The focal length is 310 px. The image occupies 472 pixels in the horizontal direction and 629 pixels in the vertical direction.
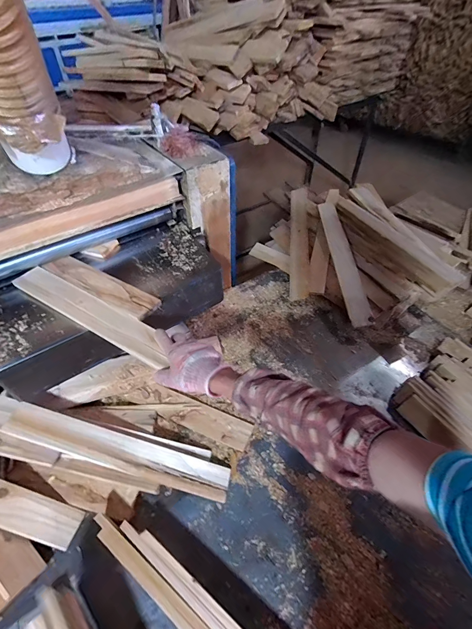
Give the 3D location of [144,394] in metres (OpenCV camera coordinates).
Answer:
(-0.239, 0.209, 0.798)

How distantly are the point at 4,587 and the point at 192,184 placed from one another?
0.874 metres

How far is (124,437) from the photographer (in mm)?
684

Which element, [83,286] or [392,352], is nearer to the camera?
[83,286]

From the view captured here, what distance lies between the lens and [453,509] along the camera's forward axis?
0.826ft

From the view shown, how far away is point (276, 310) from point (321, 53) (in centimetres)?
120.1

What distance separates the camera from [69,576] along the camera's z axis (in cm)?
58.6

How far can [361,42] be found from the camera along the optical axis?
137.6cm

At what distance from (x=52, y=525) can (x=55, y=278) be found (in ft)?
1.690

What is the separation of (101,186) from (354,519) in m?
0.894

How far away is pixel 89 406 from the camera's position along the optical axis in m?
0.771

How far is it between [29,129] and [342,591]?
0.967 metres

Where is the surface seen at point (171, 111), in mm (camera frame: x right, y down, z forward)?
(-244, -769, 1161)

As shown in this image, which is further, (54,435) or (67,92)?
(67,92)

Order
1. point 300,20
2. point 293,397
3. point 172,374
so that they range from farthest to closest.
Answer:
point 300,20 → point 172,374 → point 293,397

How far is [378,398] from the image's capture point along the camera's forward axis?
0.812 metres

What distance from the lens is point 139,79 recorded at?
1.018 m

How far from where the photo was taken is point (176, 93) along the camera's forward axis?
3.682ft

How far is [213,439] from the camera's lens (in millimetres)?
744

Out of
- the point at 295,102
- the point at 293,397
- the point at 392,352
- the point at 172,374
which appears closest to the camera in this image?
the point at 293,397

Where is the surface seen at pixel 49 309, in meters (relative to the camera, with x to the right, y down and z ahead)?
(-0.405, -0.011, 0.668)

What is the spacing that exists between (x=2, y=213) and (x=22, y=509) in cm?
57.9

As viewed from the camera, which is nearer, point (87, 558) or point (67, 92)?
point (87, 558)
